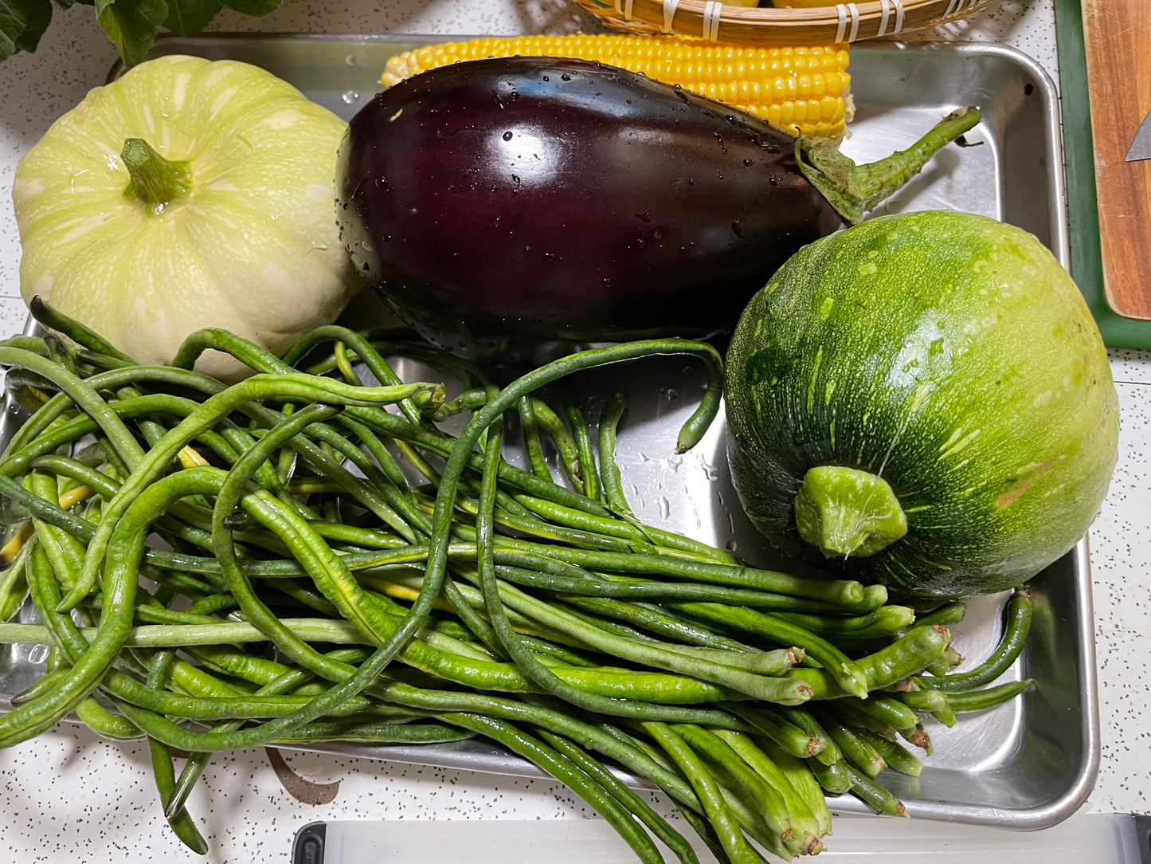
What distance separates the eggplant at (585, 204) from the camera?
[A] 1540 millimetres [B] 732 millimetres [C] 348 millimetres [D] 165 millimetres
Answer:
[C]
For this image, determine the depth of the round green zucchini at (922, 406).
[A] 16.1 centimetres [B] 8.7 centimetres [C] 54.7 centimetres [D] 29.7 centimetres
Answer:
[D]
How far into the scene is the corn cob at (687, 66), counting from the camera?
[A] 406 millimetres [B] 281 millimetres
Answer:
[A]
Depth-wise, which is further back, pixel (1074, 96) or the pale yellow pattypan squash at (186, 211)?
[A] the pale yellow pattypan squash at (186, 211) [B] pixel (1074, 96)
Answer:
[B]
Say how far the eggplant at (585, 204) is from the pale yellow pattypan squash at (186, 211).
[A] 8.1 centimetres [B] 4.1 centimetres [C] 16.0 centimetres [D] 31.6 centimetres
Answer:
[C]
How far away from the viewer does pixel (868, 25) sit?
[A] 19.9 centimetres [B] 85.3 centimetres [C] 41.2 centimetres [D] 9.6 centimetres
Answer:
[C]
